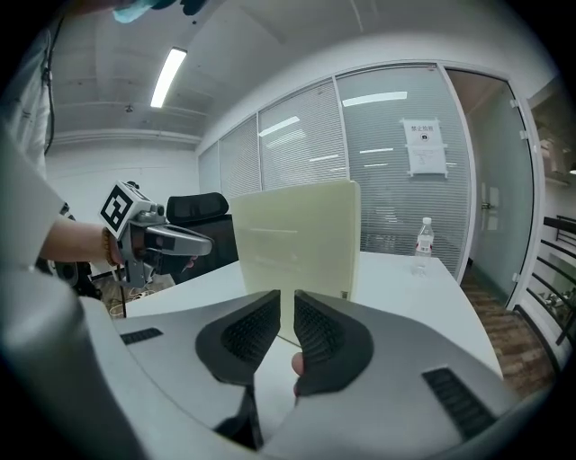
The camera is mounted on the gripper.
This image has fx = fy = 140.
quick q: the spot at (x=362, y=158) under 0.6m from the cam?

Nope.

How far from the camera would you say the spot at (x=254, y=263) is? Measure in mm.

262mm.

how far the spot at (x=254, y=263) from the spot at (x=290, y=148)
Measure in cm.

150.9cm.

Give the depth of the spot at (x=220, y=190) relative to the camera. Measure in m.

2.357m.

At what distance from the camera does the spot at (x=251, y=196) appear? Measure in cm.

22.4cm.

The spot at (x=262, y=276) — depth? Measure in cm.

25.5cm.

